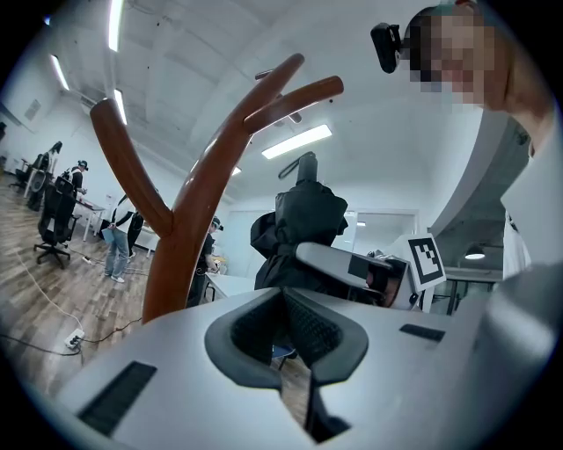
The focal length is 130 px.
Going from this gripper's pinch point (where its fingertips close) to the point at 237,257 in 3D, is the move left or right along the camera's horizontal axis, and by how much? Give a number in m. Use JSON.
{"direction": "left", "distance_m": 1.414}

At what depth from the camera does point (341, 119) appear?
6.793 ft

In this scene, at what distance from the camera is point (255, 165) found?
4214 mm

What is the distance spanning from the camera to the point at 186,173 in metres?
4.188

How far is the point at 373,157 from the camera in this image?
2.443 m

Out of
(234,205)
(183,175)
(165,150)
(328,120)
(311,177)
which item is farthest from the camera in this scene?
(234,205)

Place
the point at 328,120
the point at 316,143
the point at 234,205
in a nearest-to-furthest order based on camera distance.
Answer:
1. the point at 328,120
2. the point at 316,143
3. the point at 234,205

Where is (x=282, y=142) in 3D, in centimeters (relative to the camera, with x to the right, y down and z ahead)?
(1.7, -130.5, 202.0)

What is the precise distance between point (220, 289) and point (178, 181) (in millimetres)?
4772

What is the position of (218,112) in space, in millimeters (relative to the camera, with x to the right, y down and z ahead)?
(-1611, -2769, 2641)

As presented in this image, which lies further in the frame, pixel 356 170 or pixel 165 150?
pixel 165 150

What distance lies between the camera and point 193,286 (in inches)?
59.47

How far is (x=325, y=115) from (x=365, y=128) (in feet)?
2.717

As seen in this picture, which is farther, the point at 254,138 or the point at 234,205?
the point at 234,205

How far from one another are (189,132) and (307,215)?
5.285m

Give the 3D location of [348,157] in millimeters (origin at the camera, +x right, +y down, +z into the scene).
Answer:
(1593, -1513, 2792)

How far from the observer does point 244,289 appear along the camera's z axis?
5.797ft

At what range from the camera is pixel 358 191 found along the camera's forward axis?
8.055 ft

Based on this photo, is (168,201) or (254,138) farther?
(168,201)

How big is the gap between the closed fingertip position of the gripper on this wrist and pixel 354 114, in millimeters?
3031

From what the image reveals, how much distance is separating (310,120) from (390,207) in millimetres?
2279

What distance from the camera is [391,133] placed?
1858 mm

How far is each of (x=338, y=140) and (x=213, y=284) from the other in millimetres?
3526

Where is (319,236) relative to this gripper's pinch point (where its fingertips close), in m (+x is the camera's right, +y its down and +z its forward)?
(0.036, -0.035, 0.041)

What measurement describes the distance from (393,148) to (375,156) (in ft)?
1.448

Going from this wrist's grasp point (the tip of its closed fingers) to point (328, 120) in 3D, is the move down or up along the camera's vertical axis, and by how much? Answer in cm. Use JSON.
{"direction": "up", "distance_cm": 205.9}

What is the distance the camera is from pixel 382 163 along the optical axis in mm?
2280
